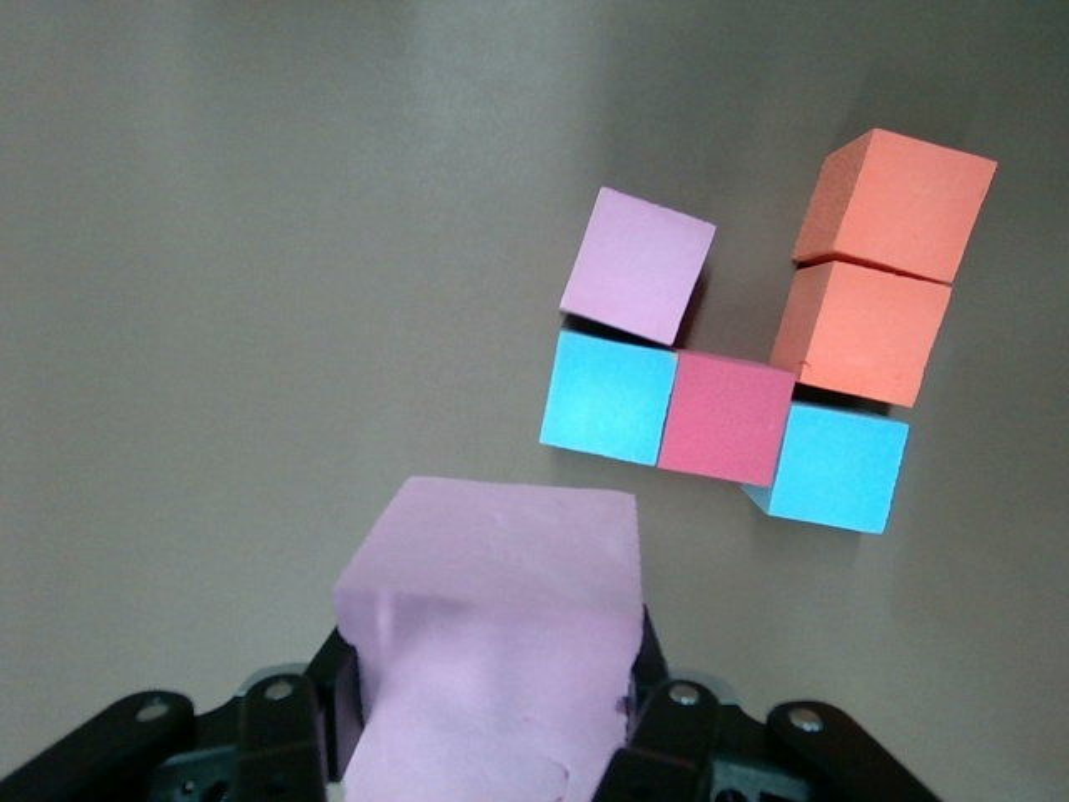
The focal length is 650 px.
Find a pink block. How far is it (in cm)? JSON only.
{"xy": [635, 264], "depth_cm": 31.7}
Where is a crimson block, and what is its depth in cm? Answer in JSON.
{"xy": [725, 418], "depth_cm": 32.6}
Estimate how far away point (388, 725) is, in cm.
13.2
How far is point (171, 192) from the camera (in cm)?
37.3
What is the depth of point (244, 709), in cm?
10.9
